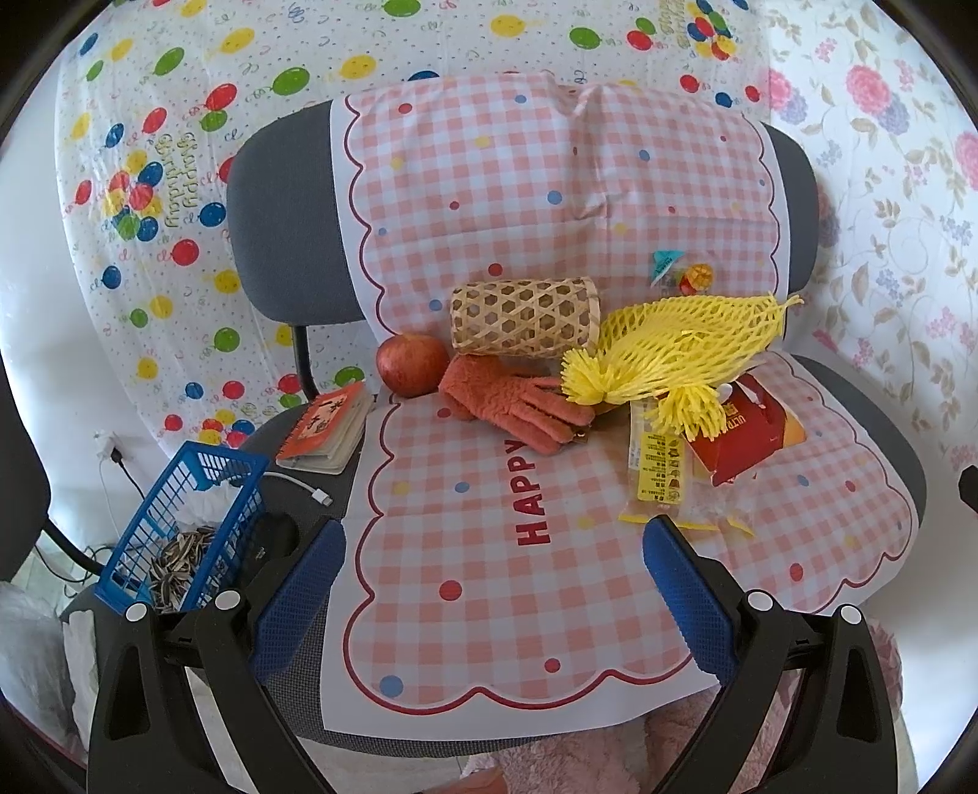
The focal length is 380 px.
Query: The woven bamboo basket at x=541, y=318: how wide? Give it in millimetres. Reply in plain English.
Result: For the woven bamboo basket at x=541, y=318, the width is 71 millimetres.
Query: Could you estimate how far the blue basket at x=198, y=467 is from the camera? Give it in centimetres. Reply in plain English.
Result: Seen from the camera, the blue basket at x=198, y=467 lies at a depth of 26.3 centimetres.
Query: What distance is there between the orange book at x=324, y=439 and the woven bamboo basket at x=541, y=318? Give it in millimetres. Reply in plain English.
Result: Measured in 3D, the distance from the orange book at x=324, y=439 to the woven bamboo basket at x=541, y=318 is 223 millimetres.
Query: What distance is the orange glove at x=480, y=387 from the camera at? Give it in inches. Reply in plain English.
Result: From where the picture was taken, the orange glove at x=480, y=387 is about 13.7 inches away.
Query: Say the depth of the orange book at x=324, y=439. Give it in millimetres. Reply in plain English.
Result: The orange book at x=324, y=439 is at a depth of 315 millimetres.
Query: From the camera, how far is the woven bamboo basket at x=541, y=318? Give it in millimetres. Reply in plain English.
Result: Seen from the camera, the woven bamboo basket at x=541, y=318 lies at a depth of 328 millimetres.
